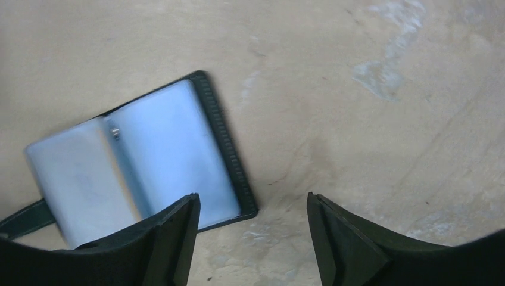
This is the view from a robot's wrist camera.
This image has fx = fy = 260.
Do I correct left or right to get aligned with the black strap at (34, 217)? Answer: Left, as far as I can tell.
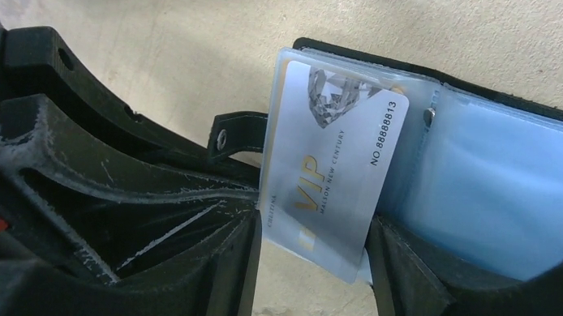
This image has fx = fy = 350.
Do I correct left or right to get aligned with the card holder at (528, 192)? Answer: Right, as far as I can tell.
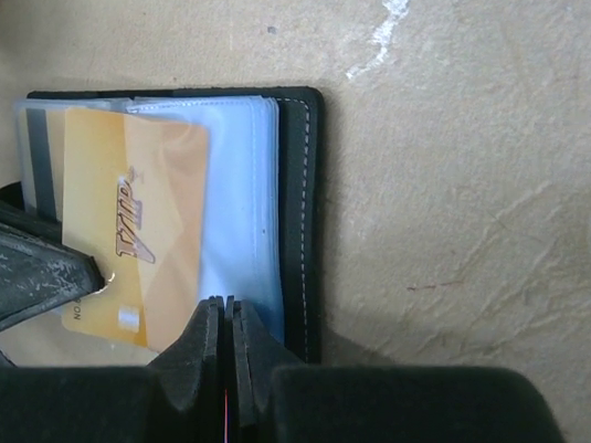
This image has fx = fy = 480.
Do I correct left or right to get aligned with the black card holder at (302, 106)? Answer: Right, as far as I can tell.
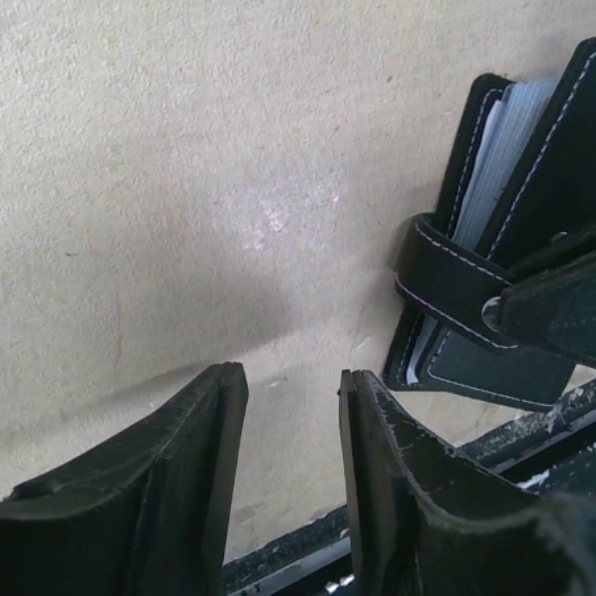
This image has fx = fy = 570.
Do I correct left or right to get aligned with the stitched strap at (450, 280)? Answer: Right, as far as I can tell.
